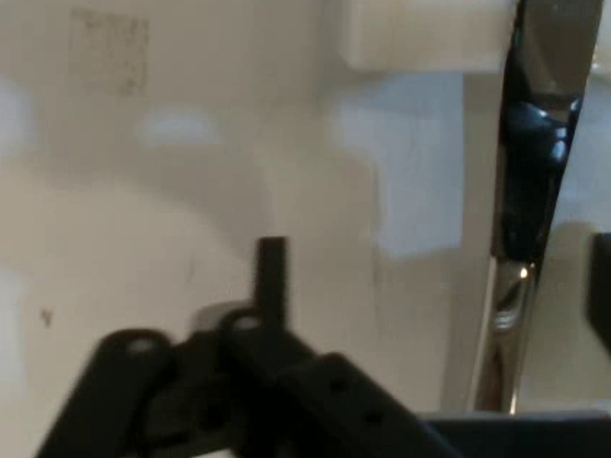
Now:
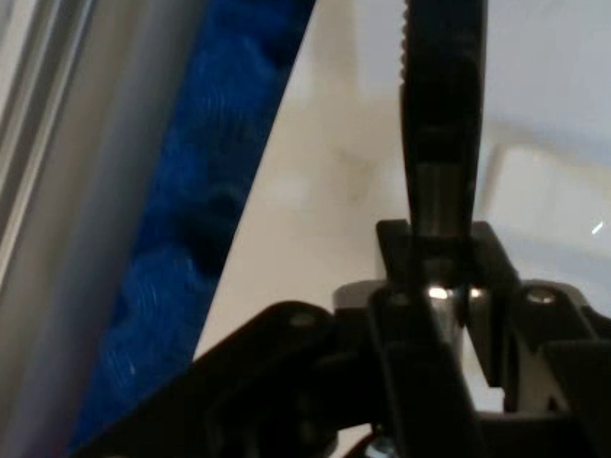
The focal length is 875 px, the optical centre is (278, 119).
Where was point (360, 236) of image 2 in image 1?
[173, 170]
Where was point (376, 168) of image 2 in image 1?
[170, 53]
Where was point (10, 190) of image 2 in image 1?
out of view
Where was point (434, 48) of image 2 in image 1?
moved
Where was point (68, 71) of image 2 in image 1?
out of view
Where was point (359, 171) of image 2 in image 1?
[142, 65]
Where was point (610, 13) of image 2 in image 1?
out of view
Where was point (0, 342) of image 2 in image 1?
out of view
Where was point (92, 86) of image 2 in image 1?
out of view
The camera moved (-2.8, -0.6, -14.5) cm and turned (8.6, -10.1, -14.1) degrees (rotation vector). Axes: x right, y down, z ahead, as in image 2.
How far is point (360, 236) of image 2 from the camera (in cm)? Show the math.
Match in image 1: (173, 170)
Lens distortion: small
With the camera's turn undone = (173, 170) rotated by (-8.6, 10.1, 14.1) degrees = (300, 293)
Parallax in x = 300 - 360 = -60 px
Pixels from centre = 300 - 278 = 22 px
Depth = (focal length * move right - pixels from centre * move ahead) / parallax = (875 * (-2.8) - 22 * (-14.5)) / (-60) = (-2450 - (-319)) / (-60) = -2131 / (-60) = 35.5 cm
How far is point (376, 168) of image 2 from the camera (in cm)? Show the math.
Match in image 1: (170, 53)
Lens distortion: small
With the camera's turn undone = (170, 53) rotated by (-8.6, 10.1, 14.1) degrees = (327, 178)
Parallax in x = 327 - 376 = -49 px
Pixels from centre = 327 - 278 = 49 px
Depth = (focal length * move right - pixels from centre * move ahead) / parallax = (875 * (-2.8) - 49 * (-14.5)) / (-49) = (-2450 - (-710.5)) / (-49) = -1739.5 / (-49) = 35.5 cm
